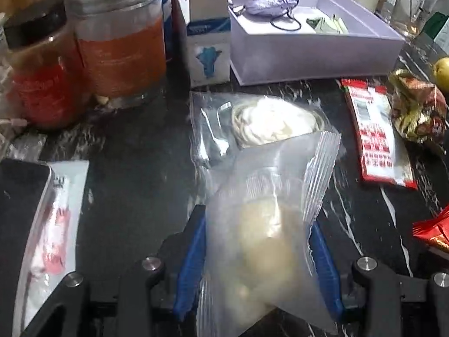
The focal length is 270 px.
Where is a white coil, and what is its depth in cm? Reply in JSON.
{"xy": [266, 123], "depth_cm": 21.5}
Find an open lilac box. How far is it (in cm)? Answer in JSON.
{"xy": [300, 41], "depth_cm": 25.0}
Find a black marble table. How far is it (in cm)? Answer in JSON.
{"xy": [135, 171], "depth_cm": 18.7}
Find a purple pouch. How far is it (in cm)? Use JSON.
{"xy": [268, 4], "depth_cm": 35.7}
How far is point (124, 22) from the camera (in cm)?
17.0
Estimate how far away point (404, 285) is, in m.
0.07
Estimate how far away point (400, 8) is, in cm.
44.0
